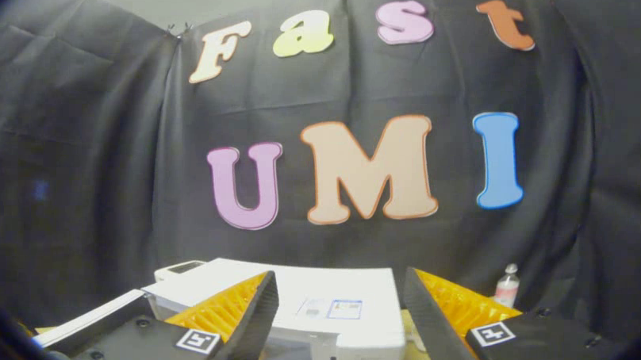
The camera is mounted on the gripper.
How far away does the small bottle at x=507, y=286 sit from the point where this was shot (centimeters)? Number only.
46.1

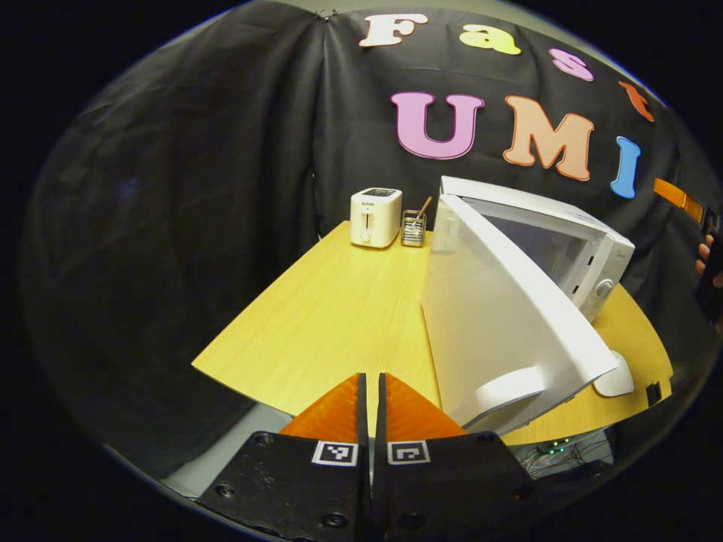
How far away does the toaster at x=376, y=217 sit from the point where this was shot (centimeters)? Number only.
62.9

